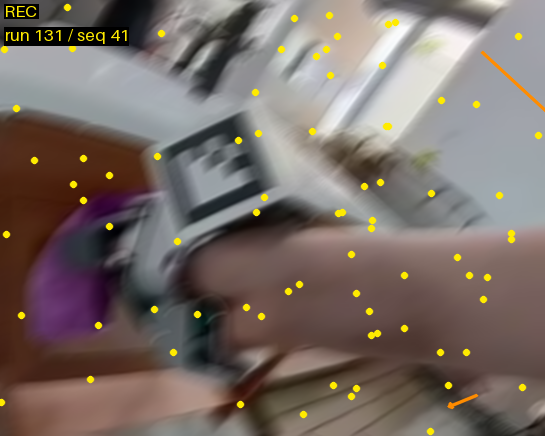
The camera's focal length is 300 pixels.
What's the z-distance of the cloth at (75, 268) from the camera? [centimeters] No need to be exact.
About 23 cm.

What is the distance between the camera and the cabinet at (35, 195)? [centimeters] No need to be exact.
I'd say 24 cm.

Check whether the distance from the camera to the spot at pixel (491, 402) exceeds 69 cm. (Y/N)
Y.

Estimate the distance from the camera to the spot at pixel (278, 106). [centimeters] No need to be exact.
About 355 cm.

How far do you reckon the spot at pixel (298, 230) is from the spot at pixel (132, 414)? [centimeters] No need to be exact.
Looks like 72 cm.

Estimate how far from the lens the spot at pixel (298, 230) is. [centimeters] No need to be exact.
Looks like 19 cm.

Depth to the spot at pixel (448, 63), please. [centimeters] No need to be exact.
It's about 327 cm away.

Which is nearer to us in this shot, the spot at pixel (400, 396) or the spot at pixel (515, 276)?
The spot at pixel (515, 276) sits closer.

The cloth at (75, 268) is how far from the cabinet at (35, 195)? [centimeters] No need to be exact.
Roughly 8 cm.

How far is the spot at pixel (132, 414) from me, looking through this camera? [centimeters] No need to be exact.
Around 61 cm.

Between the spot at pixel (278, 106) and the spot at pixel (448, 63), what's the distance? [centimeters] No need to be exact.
About 204 cm.

